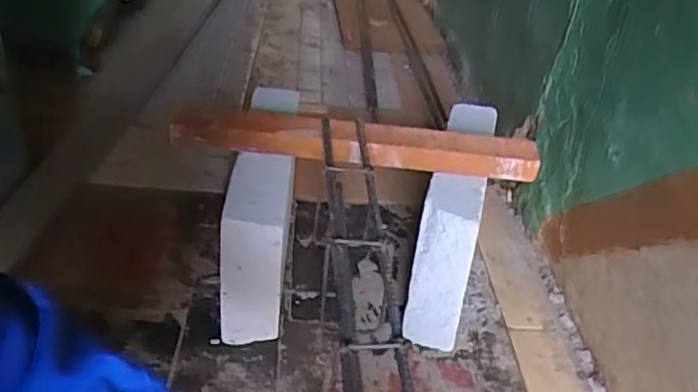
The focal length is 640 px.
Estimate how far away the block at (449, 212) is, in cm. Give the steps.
Edge pixels: (474, 104), (424, 346)
Actual span ≈ 37.5 cm
Span in pixels = √((474 - 424)² + (346 - 104)²) = 247 px
Depth = focal length · actual span / span in pixels = 640 · 37.5 / 247 = 97.2 cm
